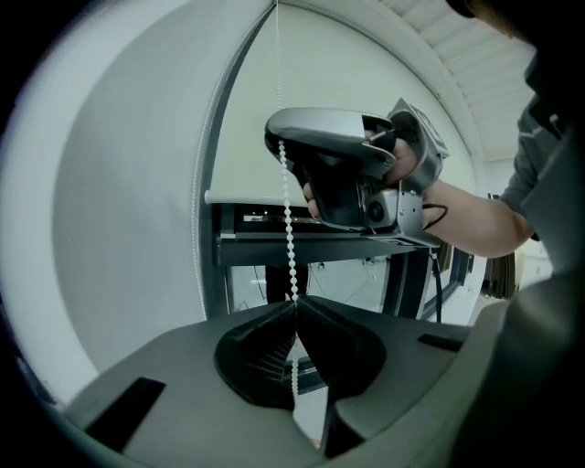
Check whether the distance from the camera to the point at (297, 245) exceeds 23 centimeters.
yes

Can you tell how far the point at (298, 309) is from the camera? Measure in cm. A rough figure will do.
~8 centimeters

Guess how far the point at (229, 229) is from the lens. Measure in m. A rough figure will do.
~0.28 meters

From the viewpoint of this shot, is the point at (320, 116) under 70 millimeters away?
no

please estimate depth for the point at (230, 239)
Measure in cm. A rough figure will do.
~29 centimeters

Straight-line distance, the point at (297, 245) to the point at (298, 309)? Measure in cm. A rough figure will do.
~26 centimeters

